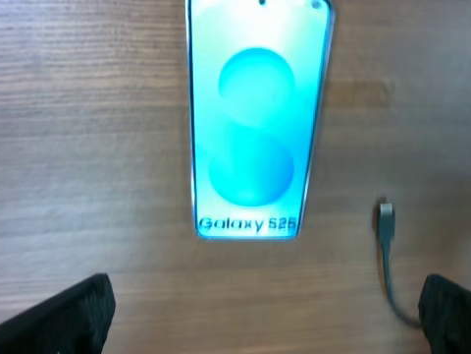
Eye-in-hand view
The displacement from the fingertips to the phone @ (253, 128) in the end-effector frame is 1 centimeter to the left, 2 centimeters up and 10 centimeters forward.
